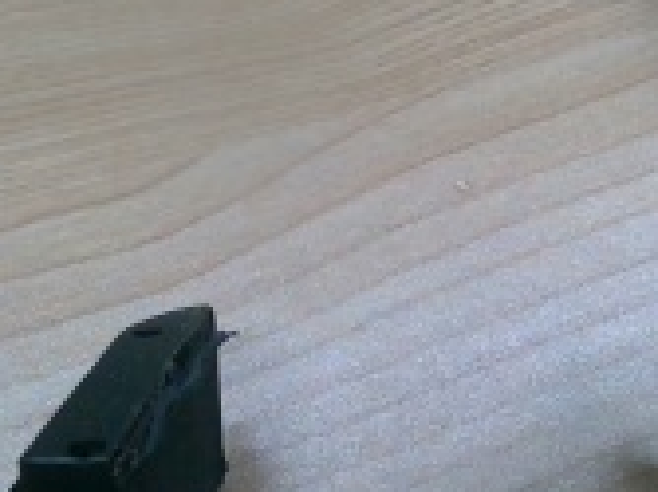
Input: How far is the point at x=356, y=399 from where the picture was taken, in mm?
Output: 112 millimetres
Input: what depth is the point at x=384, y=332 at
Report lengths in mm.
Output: 118 millimetres
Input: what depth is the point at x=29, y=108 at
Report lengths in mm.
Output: 145 millimetres
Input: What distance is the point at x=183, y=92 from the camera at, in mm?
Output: 146 millimetres
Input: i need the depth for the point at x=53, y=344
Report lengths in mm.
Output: 118 millimetres
